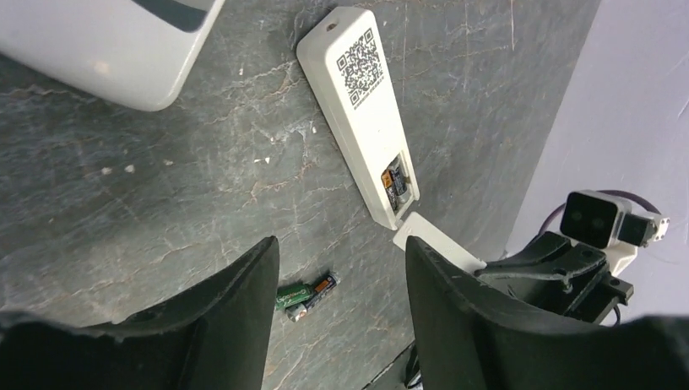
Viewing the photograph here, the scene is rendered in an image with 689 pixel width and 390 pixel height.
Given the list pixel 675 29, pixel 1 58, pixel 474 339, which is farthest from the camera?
pixel 675 29

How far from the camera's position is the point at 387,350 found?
41.7cm

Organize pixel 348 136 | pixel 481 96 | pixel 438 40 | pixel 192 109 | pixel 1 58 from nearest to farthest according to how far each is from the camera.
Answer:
pixel 1 58, pixel 192 109, pixel 348 136, pixel 438 40, pixel 481 96

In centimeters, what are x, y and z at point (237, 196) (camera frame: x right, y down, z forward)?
(-4.9, 0.1, 16.8)

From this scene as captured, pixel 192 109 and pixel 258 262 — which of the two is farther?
pixel 192 109

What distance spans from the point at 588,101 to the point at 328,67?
66.7 cm

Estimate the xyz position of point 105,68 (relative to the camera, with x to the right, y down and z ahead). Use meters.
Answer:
(-0.063, -0.034, 0.097)

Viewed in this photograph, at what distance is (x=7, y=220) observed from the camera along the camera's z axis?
106 mm

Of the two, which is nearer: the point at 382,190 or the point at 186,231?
the point at 186,231

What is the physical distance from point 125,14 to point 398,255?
0.28 m

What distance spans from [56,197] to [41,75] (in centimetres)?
3.7

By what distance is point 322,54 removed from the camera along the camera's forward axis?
0.15 meters

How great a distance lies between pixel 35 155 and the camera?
0.11 m

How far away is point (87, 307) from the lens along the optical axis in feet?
0.44

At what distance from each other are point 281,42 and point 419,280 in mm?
111

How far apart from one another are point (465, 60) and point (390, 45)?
108 millimetres

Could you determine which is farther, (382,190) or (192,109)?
(382,190)

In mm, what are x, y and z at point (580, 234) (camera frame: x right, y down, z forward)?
(201, 33, 307)

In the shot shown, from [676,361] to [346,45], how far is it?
14.7cm

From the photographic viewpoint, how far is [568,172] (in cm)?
68.0

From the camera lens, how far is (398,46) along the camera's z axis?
21.6cm

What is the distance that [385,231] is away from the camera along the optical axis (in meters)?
0.30

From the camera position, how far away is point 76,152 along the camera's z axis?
11.3cm
